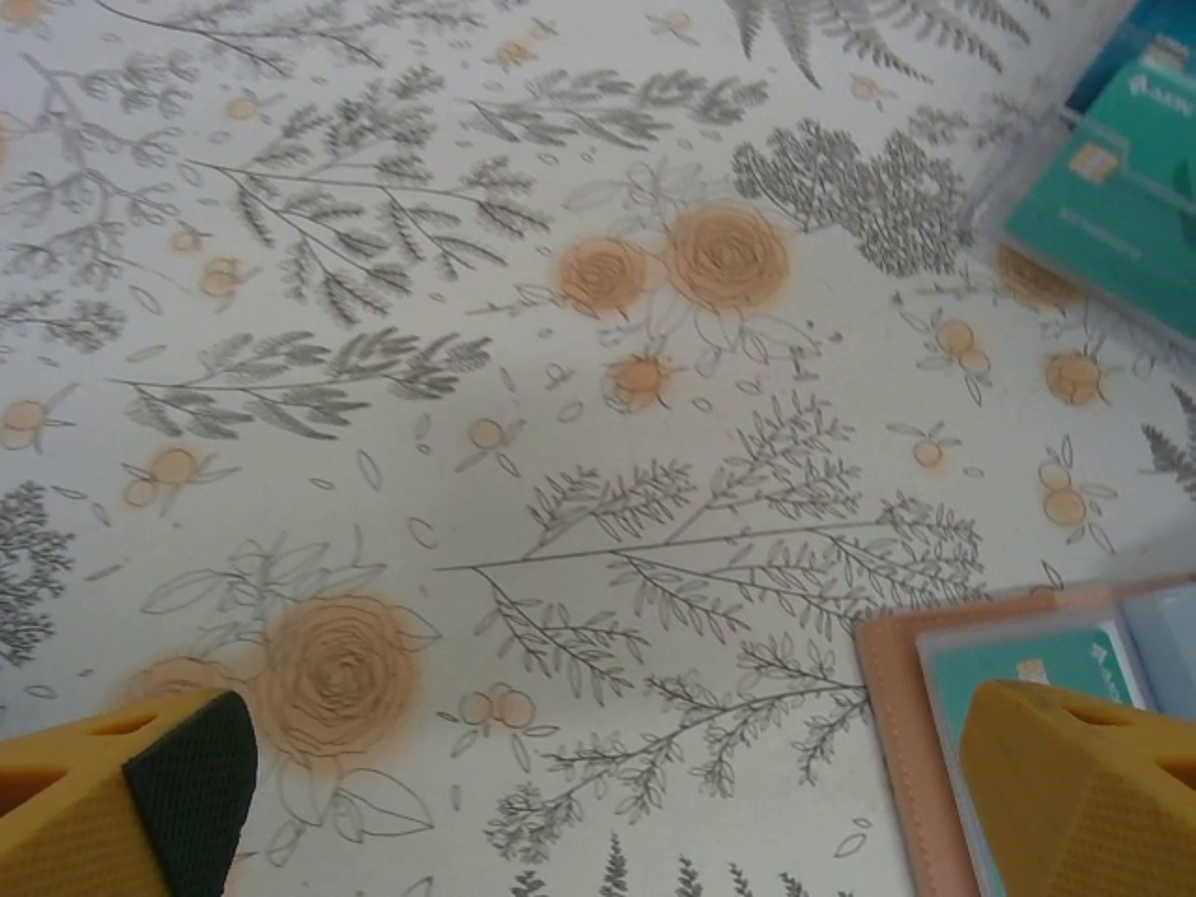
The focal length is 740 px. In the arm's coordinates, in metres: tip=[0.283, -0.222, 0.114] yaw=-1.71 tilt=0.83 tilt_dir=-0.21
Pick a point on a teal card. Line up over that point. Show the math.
Teal card: pixel (1110, 210)
Spot straight below the gripper: (578, 734)
Gap right in the image ≈ 0.165 m
Gap up in the image ≈ 0.147 m
Image right, in the arm's axes = (cos(yaw), sin(yaw)) = (cos(-1.71), sin(-1.71)) = (-0.139, -0.990)
Image up, in the arm's axes = (-sin(yaw), cos(yaw)) = (0.990, -0.139)
Move = gap right × image right + gap up × image up = 0.165 × (-0.139, -0.990) + 0.147 × (0.990, -0.139) = (0.123, -0.184) m
New position = tip + move = (0.283, -0.222) + (0.123, -0.184) = (0.406, -0.406) m
Length of the move = √(0.123² + (-0.184)²) = 0.221 m
Already lined up (within 0.02 m)? 0.221 ≥ 0.02, so no
